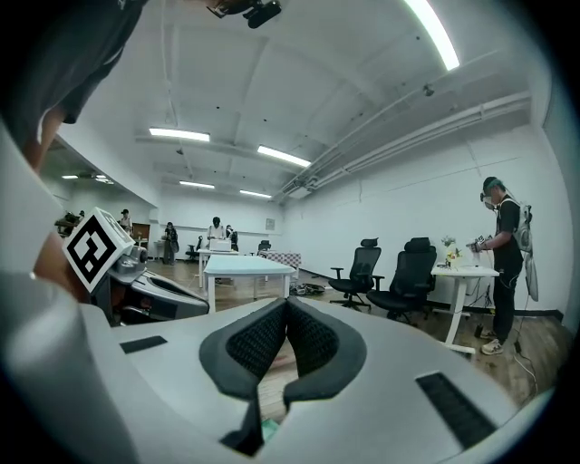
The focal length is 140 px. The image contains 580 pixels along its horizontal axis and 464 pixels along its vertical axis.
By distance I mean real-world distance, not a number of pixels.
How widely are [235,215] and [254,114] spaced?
385.3cm

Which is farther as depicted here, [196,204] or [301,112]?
[196,204]

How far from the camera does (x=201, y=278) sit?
241.0cm

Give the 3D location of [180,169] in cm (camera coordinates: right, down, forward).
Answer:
(-379.9, -210.2, 384.8)

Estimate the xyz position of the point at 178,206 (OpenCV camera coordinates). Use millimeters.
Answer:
(-4270, -907, 4395)

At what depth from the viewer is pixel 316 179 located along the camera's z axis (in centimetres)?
379.8

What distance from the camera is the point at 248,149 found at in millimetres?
3248

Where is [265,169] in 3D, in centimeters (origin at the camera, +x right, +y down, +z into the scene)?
(-74.0, -195.2, 415.6)

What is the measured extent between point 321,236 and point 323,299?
7.081ft

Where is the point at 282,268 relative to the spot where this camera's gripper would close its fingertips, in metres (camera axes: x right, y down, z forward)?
(-0.059, 0.326, 1.193)

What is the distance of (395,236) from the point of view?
7.291 ft

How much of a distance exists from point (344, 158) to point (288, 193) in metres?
2.182

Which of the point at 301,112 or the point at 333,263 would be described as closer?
the point at 301,112

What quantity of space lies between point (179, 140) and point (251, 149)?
5.973 ft

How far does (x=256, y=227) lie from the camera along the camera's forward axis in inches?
226.61

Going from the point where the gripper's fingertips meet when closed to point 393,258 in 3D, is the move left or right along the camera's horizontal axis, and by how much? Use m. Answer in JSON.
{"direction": "right", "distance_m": 2.004}

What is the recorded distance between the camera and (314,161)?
293.2 centimetres

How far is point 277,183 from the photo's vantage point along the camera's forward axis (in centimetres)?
509.9

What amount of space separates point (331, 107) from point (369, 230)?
106.40 inches

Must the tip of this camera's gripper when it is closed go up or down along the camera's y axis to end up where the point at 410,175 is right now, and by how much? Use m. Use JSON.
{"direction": "up", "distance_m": 1.076}

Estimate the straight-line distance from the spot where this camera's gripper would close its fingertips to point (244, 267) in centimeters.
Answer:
120.3

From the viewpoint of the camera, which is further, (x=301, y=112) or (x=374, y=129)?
(x=301, y=112)

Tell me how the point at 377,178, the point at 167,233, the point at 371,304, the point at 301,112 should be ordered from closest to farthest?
1. the point at 371,304
2. the point at 301,112
3. the point at 377,178
4. the point at 167,233

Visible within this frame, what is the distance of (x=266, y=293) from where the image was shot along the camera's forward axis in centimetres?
251.0

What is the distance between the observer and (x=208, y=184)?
13.184ft

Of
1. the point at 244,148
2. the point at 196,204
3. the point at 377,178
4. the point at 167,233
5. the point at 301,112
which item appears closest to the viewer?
the point at 301,112

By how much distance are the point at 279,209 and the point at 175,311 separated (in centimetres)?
620.2
